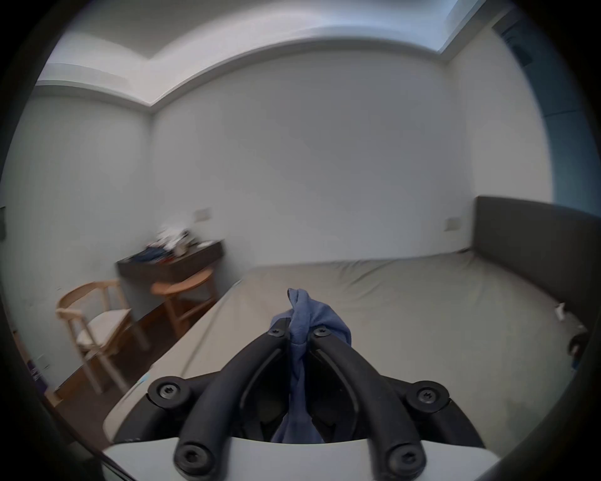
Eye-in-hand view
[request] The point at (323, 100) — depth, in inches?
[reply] Approx. 44.2 inches
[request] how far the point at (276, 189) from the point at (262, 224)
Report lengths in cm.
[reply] Approx. 30.0 centimetres
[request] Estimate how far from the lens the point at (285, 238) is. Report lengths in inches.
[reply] Approx. 55.7 inches
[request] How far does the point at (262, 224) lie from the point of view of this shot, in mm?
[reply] Approx. 1415 millimetres
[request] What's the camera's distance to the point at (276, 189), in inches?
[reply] Approx. 52.8 inches
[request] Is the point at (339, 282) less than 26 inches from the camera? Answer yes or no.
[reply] No
